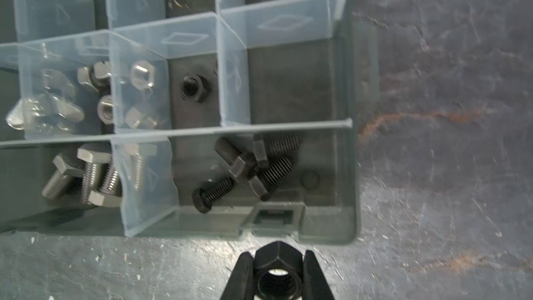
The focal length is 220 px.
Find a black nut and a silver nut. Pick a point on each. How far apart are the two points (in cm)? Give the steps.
Black nut: pixel (278, 263), depth ~ 8.6 cm
Silver nut: pixel (143, 70), depth ~ 16.3 cm
Offset across the image ~ 13.8 cm
Depth offset = 16.3 - 8.6 = 7.7 cm
Total distance = sqrt(offset across the image**2 + depth offset**2) = sqrt(13.8**2 + 7.7**2) = 15.8 cm
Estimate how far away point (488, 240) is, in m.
0.16
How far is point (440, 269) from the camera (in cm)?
16.3
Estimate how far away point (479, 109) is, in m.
0.16
